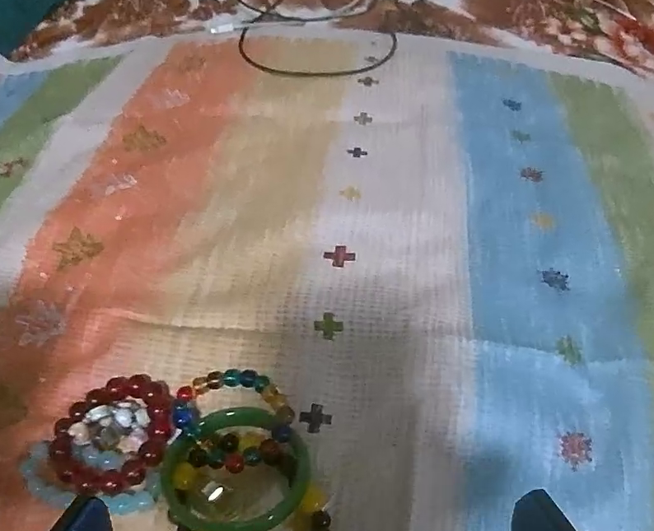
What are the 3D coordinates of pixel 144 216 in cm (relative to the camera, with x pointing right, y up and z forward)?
(-13.4, 4.0, 36.0)

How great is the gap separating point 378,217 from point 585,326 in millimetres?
155

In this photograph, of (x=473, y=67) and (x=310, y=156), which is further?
(x=473, y=67)

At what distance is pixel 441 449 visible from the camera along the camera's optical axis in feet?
0.77

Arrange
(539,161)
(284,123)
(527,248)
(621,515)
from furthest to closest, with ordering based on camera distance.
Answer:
(284,123)
(539,161)
(527,248)
(621,515)

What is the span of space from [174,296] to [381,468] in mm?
165

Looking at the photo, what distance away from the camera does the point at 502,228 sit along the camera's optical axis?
0.34m

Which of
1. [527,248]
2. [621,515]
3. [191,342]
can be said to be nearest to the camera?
[621,515]

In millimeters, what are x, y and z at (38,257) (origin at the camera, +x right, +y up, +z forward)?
(-214, 15, 336)

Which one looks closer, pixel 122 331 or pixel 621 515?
pixel 621 515

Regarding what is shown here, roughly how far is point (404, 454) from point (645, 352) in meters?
0.17

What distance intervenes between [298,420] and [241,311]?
3.13 inches

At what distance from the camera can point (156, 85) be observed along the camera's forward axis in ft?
1.62

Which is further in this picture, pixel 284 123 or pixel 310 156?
pixel 284 123

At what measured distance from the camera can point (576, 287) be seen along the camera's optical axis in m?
0.30

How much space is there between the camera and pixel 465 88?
0.48 metres

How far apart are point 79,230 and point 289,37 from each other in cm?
34.8

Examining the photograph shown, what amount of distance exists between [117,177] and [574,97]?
46.0cm

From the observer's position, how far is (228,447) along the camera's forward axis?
0.24 metres

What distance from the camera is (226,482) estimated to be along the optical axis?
23.0cm

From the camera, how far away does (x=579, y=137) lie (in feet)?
1.41

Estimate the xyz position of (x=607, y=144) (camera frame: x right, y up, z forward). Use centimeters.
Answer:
(26.6, 12.8, 42.8)

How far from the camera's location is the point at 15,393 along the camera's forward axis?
0.26 meters
